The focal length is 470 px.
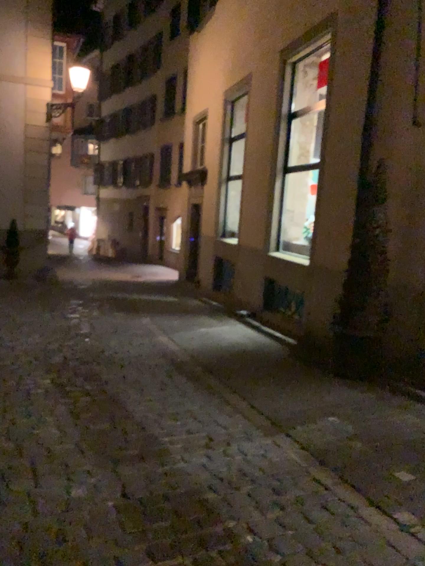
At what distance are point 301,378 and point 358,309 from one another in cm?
90

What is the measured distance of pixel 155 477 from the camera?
2666 mm

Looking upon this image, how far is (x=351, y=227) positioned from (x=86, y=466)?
11.0ft

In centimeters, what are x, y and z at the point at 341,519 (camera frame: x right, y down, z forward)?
(66, 124, 242)

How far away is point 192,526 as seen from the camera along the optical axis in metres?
2.25

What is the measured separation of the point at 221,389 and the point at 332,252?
1860mm

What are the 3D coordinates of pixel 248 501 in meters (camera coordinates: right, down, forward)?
(0.19, 1.19, 2.51)

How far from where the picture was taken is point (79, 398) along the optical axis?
3768 millimetres

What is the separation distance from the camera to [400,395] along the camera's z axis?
4238mm

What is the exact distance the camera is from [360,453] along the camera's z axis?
3156 millimetres

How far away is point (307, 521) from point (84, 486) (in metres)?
1.17

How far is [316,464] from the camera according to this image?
2.99 metres

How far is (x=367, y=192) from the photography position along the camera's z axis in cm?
468

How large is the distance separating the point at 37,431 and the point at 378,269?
342 centimetres

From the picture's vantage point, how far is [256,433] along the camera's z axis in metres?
3.43

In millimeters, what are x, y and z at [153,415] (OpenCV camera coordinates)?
(-445, 1050, 3580)

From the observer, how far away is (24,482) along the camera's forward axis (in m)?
2.49
